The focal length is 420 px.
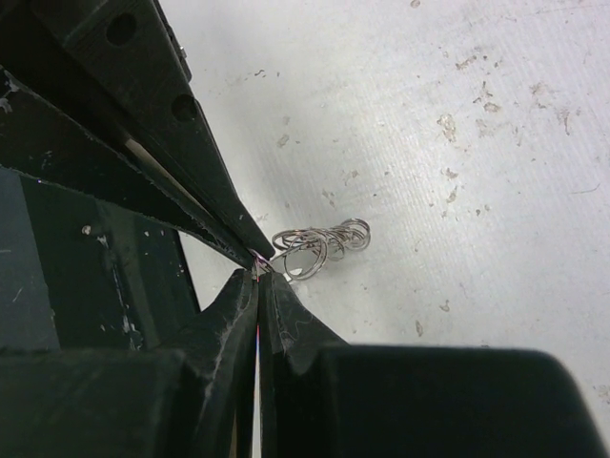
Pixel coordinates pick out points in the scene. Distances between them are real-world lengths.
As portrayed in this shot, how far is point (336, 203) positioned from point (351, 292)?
2.67 inches

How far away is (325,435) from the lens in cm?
3.6

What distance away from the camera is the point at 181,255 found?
339mm

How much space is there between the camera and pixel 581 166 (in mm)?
298

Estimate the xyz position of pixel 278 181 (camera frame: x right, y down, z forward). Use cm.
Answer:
(-2.1, -3.8, 33.0)

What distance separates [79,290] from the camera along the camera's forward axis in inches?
13.71

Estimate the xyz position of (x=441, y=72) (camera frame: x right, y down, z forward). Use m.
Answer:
(0.101, -0.116, 0.317)

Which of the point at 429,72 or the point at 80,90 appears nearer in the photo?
the point at 80,90

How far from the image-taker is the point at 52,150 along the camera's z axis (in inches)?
3.85

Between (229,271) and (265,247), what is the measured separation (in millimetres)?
168

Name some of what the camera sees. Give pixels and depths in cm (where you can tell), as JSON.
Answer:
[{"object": "keyring chain", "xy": [323, 241]}, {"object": "table", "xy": [485, 143], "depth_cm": 30.9}]

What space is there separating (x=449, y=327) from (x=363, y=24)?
0.239m

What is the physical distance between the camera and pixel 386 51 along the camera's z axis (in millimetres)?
325

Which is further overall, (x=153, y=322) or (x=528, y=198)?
(x=153, y=322)

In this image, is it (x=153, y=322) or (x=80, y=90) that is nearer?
(x=80, y=90)

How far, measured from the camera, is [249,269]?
0.171 m

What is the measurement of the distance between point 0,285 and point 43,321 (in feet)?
0.193

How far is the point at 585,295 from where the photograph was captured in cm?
29.1
